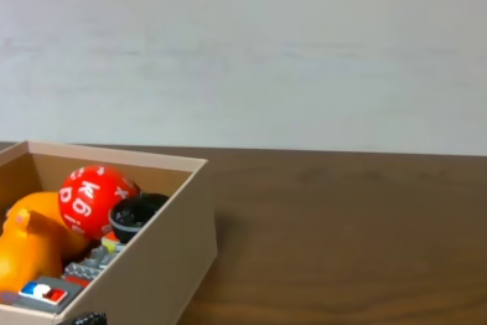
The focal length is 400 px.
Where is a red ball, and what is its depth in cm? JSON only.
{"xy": [96, 186], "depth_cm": 31.8}
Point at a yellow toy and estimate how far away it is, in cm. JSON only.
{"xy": [39, 241], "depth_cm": 29.5}
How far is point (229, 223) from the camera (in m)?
0.44
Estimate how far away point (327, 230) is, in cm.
43.7
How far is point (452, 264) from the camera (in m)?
0.39
